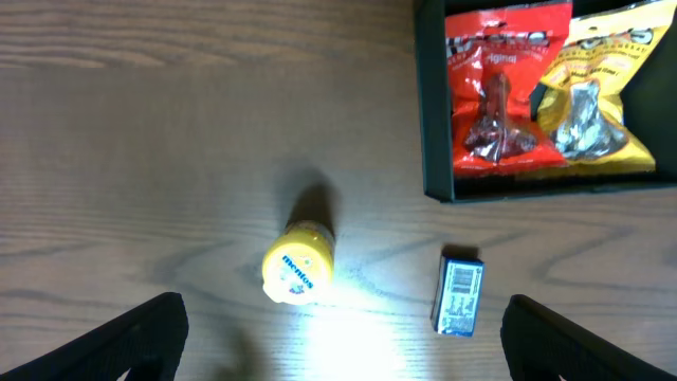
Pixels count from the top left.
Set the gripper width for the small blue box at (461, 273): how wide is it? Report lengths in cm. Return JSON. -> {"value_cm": 4.2}
